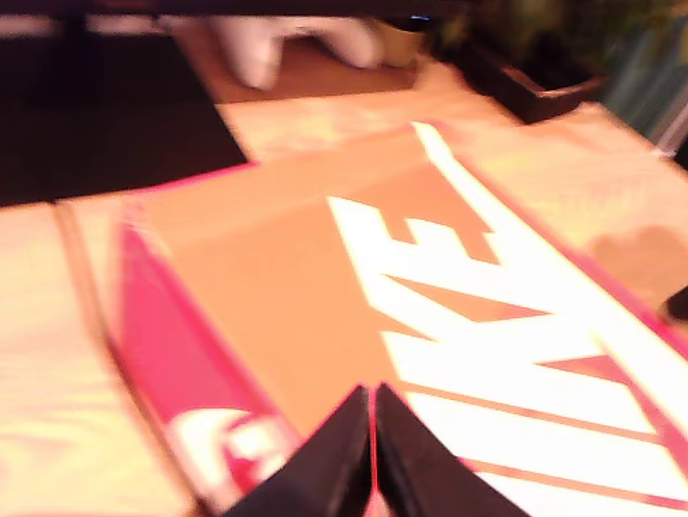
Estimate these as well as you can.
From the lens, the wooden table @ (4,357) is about 34.1 cm away.
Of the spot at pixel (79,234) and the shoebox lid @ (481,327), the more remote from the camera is the spot at pixel (79,234).
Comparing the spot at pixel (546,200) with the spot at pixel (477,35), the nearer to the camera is the spot at pixel (546,200).
